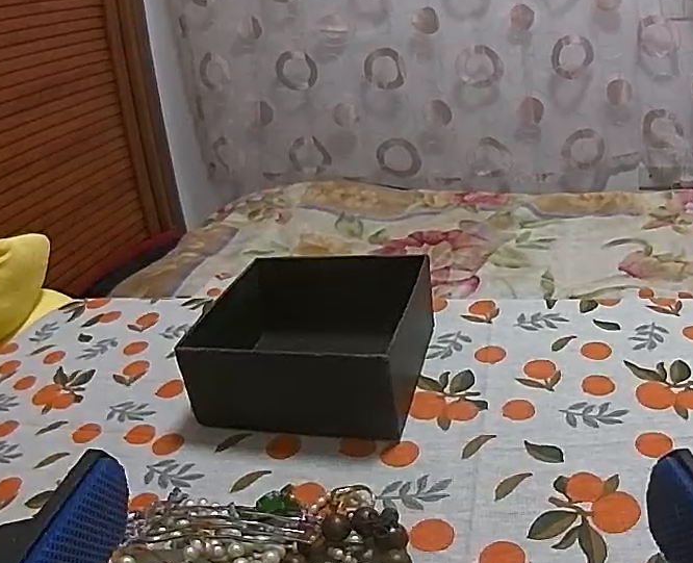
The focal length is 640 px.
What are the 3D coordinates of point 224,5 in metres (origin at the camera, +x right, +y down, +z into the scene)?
(-0.465, -1.019, 2.200)

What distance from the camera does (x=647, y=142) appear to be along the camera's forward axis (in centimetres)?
199.6

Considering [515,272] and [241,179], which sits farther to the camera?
[241,179]

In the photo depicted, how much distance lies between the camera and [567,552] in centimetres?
25.6

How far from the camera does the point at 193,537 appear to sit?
0.914ft

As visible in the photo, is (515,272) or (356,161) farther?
(356,161)

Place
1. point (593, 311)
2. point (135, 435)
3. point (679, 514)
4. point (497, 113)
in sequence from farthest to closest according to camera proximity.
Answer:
point (497, 113) → point (593, 311) → point (135, 435) → point (679, 514)

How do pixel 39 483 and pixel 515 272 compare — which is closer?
pixel 39 483

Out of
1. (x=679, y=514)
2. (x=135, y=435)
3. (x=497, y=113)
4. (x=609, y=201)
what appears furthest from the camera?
(x=497, y=113)

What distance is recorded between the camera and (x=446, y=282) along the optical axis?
3.834 feet

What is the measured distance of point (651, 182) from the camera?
6.715 feet

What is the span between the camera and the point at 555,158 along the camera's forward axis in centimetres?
212.5

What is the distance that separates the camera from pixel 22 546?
0.081m

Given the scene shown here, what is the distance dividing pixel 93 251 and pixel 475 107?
139.4 cm

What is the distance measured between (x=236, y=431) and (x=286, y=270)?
0.130m

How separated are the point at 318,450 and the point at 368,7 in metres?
2.015

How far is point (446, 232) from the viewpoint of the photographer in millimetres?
1382

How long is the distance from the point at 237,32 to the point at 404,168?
801 mm

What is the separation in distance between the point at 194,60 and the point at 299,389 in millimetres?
2247

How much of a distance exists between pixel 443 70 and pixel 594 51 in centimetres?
52.3

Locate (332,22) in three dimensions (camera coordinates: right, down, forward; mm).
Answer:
(-58, -909, 2129)

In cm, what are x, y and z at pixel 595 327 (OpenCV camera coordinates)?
(17.3, 3.2, 42.2)

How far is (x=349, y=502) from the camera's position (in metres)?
0.306
